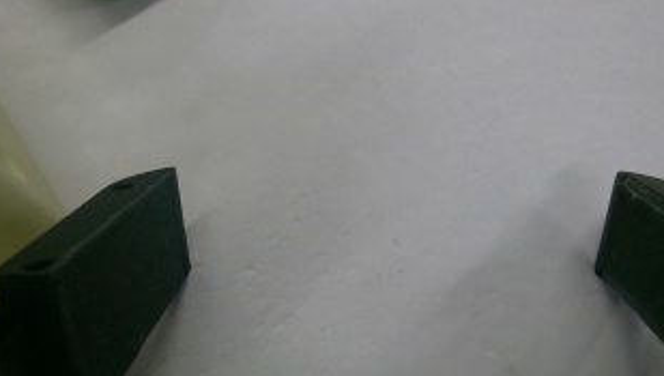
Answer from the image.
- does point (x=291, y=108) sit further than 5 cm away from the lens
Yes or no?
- yes
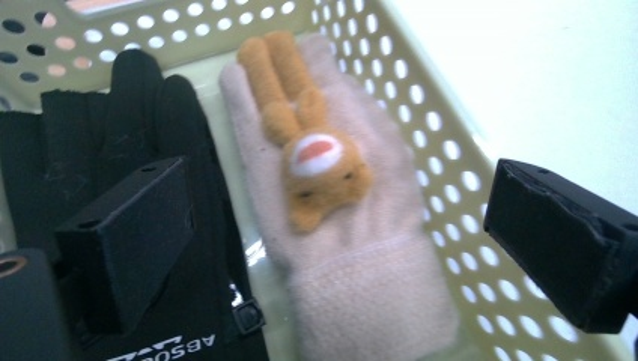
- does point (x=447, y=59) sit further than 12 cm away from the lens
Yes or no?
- yes
